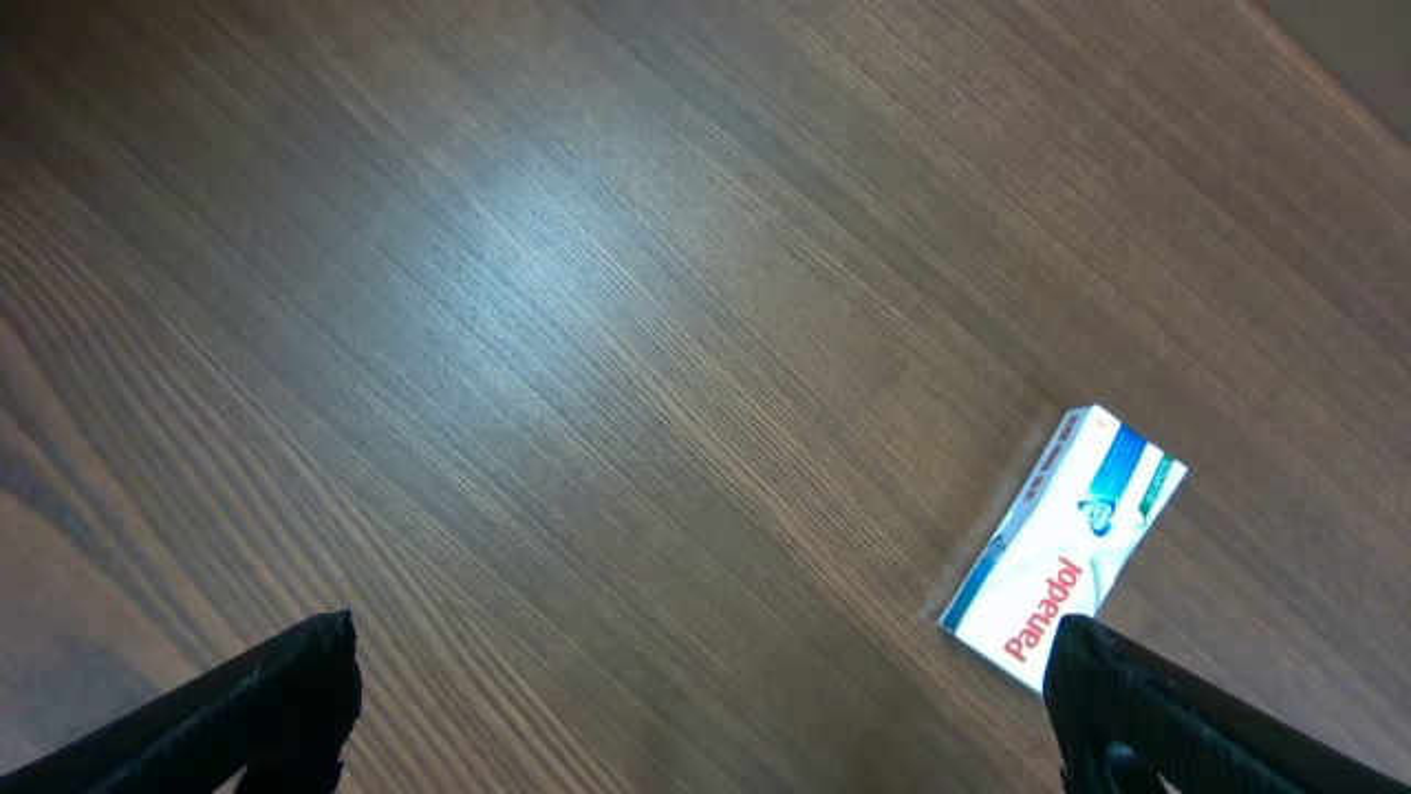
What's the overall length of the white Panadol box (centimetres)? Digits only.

11.8

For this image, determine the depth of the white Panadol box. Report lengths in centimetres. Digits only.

30.9

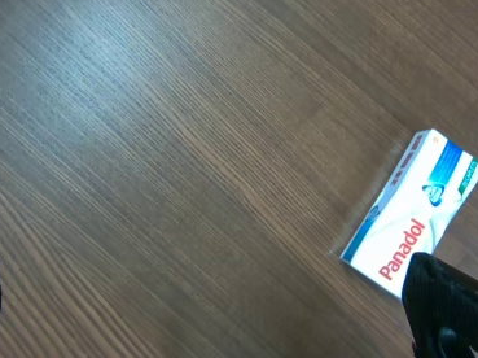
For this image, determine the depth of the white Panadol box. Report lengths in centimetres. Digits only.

31.0

